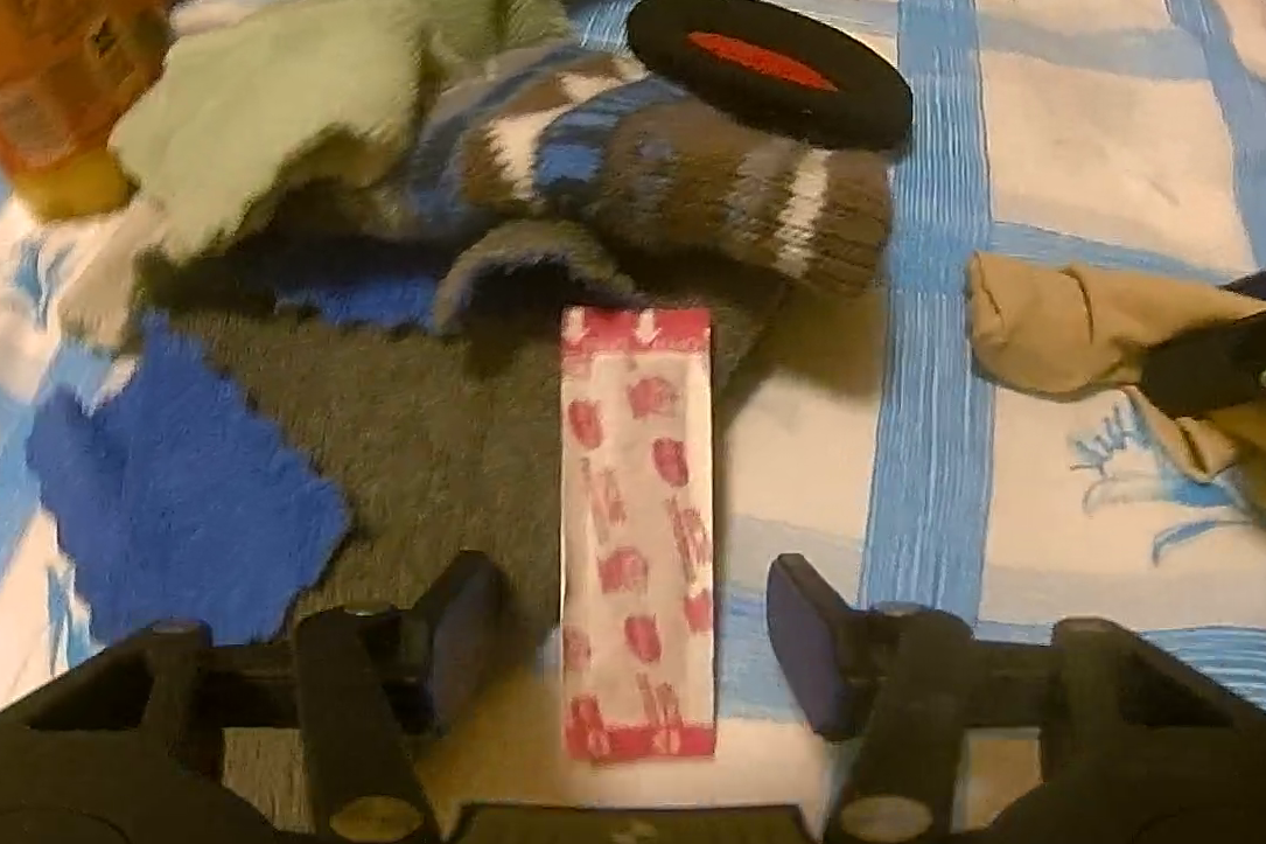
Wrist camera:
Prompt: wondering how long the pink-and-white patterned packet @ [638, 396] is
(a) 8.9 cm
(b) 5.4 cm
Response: (a) 8.9 cm

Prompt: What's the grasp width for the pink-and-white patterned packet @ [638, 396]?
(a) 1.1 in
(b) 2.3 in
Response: (a) 1.1 in

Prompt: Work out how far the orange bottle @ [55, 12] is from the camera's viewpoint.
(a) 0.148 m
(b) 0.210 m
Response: (b) 0.210 m

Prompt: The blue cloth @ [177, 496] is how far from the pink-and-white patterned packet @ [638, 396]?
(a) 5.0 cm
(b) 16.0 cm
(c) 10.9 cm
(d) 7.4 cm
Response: (c) 10.9 cm

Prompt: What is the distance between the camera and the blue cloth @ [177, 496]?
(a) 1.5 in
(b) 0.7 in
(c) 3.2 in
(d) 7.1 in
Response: (d) 7.1 in

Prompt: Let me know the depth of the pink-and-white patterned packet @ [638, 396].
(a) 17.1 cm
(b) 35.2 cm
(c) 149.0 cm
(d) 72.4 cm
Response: (a) 17.1 cm

